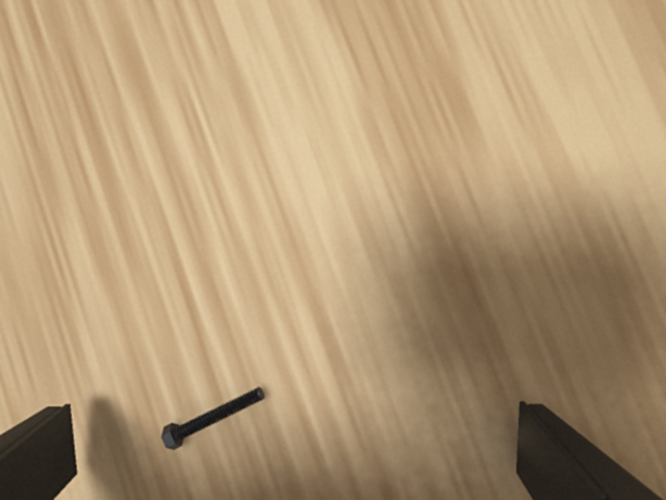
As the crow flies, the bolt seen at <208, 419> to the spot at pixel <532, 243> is 0.077m.
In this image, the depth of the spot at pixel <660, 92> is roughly 0.093m.
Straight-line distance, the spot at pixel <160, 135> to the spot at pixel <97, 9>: 0.035m.
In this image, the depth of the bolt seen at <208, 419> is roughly 0.094m.
